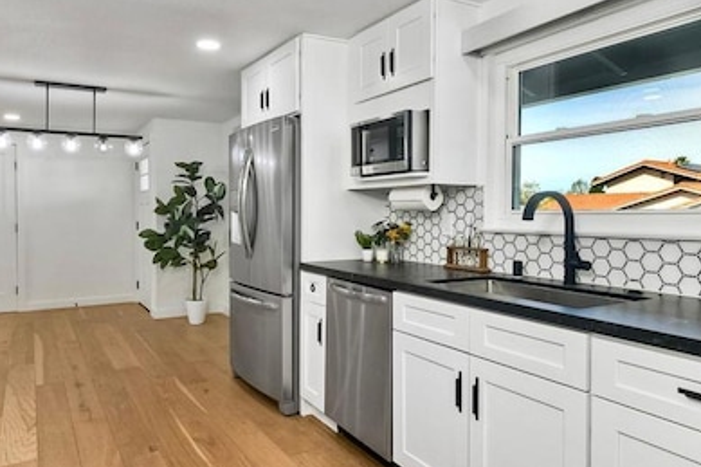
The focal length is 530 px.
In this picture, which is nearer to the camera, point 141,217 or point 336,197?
point 336,197

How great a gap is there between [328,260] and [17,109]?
13.2 feet

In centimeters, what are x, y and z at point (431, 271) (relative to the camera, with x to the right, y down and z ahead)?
(42, 20, 284)

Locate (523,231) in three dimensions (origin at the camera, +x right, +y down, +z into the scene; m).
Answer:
(0.83, -0.01, 2.63)

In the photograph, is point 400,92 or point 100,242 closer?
point 400,92

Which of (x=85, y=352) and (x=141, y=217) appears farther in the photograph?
(x=141, y=217)

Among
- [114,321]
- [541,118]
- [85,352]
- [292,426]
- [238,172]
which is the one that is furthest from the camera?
[114,321]

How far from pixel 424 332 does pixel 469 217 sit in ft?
2.85

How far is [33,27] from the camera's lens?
9.80ft

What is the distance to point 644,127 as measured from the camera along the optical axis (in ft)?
7.37

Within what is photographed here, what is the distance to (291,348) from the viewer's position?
3.36 metres

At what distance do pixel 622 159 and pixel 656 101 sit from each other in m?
0.27

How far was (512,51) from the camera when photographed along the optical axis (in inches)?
106

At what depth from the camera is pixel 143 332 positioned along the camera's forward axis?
213 inches

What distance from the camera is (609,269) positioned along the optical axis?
230 centimetres

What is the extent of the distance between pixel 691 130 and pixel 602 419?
3.93 feet

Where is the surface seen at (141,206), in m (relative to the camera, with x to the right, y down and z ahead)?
(-2.70, -0.35, 6.72)

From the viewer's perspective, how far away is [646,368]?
1.51m

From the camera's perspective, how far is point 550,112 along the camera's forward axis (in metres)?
2.62

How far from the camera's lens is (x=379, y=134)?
3.00 metres

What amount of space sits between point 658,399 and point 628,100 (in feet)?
4.46

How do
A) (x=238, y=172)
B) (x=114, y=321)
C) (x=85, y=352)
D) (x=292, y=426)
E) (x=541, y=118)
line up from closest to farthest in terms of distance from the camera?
(x=541, y=118) → (x=292, y=426) → (x=238, y=172) → (x=85, y=352) → (x=114, y=321)

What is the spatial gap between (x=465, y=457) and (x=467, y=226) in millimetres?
1244
